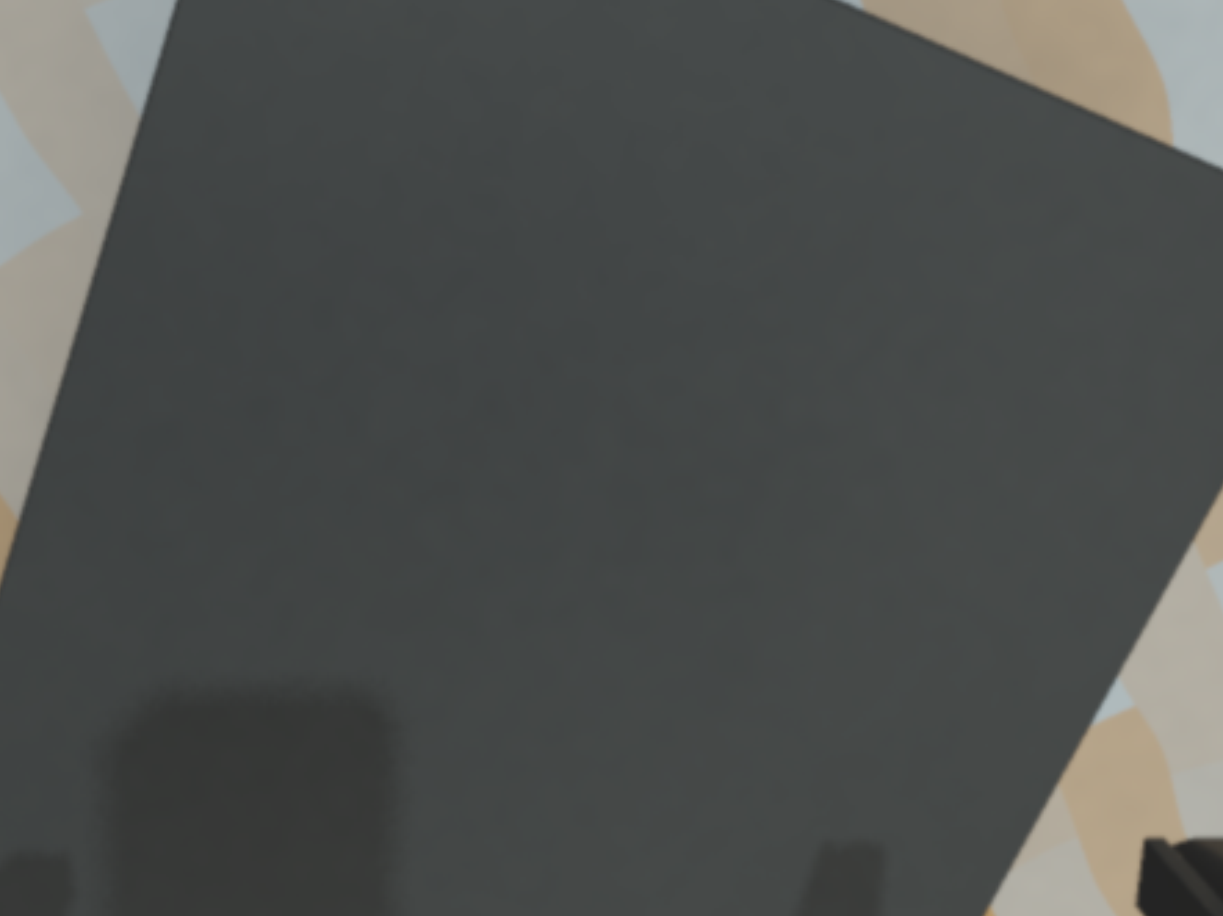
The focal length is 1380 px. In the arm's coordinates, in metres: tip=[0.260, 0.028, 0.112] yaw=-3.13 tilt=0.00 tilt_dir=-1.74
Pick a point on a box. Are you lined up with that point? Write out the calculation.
Box: pixel (563, 571)
Spot straight below the gripper: (541, 608)
Error right in the image ≈ 0.003 m
Error up in the image ≈ 0.006 m
Image right, in the arm's axes = (cos(yaw), sin(yaw)) = (cos(-3.13), sin(-3.13)) = (-1.000, -0.012)
Image up, in the arm's axes = (-sin(yaw), cos(yaw)) = (0.012, -1.000)
Move = error right * image right + error up * image up = 0.003 * (-1.000, -0.012) + 0.006 * (0.012, -1.000) = (-0.003, -0.006) m
New position = tip + move = (0.260, 0.028) + (-0.003, -0.006) = (0.257, 0.022) m
Distance to move = sqrt((-0.003)^2 + (-0.006)^2) = 0.007 m
Lined up (within 0.02 m)? 0.007 < 0.02, so yes
